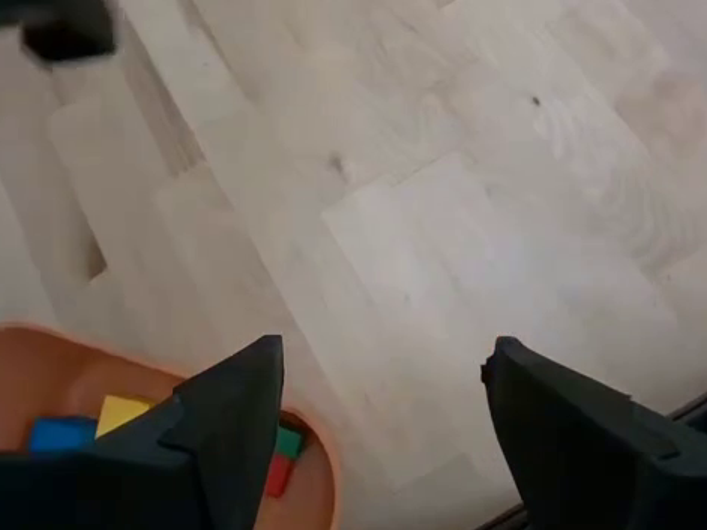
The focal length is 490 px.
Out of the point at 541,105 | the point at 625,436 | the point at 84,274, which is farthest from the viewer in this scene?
the point at 84,274

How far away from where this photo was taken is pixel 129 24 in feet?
1.189

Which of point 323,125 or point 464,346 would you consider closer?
point 464,346

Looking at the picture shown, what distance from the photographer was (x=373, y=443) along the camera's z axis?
281 millimetres

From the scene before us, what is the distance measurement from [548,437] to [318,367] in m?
0.222

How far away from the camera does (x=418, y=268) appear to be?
0.975 ft

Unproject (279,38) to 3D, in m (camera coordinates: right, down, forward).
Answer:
(-0.052, -0.160, 0.342)

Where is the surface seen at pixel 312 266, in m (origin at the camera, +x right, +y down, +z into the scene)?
(-0.026, 0.001, 0.306)

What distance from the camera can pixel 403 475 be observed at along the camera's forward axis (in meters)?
0.275

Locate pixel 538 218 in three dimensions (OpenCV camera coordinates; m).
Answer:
(0.111, -0.028, 0.293)

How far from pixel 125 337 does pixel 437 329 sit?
0.201m

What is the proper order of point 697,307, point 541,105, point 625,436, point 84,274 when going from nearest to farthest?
point 625,436, point 697,307, point 541,105, point 84,274

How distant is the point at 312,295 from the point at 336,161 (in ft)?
0.291

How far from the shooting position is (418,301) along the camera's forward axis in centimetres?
29.3

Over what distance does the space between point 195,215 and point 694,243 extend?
30.4 centimetres

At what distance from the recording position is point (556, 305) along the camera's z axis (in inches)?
11.11

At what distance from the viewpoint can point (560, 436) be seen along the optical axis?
0.077m

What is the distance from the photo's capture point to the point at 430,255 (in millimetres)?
298

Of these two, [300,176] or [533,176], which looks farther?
[300,176]

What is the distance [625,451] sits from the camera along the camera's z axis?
0.063 meters

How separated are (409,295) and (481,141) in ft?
0.351

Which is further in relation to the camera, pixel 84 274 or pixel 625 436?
pixel 84 274

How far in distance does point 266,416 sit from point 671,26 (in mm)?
354
